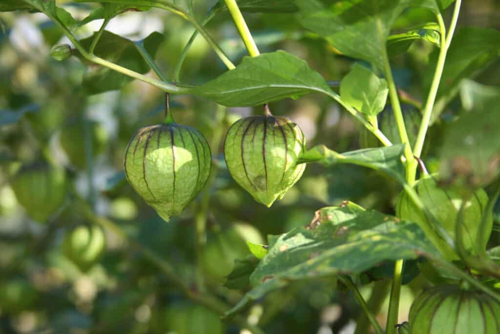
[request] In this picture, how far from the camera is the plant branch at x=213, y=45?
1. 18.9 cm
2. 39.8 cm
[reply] 2.
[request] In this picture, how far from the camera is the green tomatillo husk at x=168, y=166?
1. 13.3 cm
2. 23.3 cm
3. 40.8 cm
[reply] 3.
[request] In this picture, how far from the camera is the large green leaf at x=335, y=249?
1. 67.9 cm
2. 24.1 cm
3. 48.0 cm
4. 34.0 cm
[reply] 4.
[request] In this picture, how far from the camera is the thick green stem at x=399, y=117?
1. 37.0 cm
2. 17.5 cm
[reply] 1.
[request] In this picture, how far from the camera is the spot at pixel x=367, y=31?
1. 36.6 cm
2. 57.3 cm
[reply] 1.
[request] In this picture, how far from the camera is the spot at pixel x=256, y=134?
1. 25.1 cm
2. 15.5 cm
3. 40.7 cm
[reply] 3.
